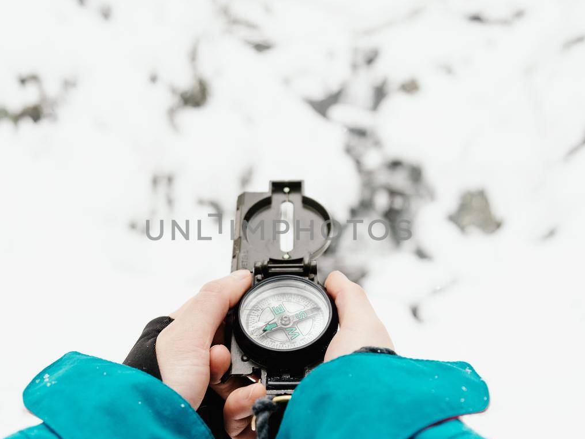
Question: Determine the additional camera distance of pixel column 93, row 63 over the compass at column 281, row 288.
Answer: 15.1 cm

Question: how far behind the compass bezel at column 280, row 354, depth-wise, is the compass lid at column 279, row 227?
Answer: 7.7 cm

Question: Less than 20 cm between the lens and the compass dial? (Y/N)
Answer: N

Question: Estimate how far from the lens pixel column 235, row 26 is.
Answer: 58.1 cm

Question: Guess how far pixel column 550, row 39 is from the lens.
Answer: 55.2 cm

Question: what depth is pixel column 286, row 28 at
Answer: 58.4 cm

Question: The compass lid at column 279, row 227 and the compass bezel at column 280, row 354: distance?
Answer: 10.1 cm

